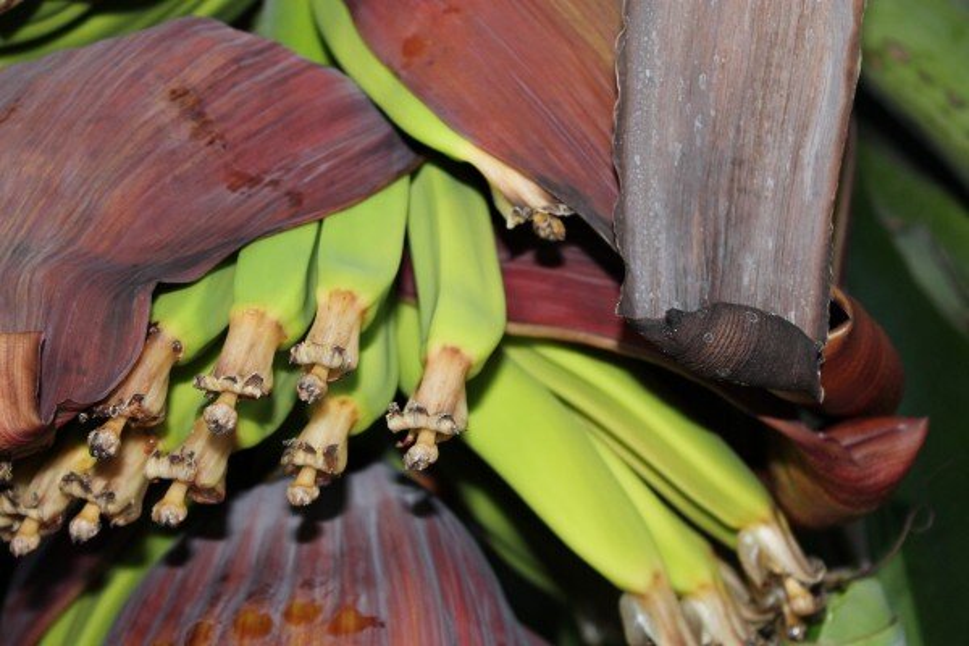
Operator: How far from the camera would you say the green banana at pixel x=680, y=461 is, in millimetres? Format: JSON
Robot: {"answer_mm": 624}
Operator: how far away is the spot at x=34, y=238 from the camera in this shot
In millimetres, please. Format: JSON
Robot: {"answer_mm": 555}
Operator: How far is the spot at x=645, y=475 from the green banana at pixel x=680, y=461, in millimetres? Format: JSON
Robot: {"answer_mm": 27}
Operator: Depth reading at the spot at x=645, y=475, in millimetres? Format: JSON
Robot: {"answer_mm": 649}
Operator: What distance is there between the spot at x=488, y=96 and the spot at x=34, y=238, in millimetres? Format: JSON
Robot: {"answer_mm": 131}
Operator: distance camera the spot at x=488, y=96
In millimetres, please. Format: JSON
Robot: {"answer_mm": 570}
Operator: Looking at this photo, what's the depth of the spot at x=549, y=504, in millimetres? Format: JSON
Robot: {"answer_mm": 603}
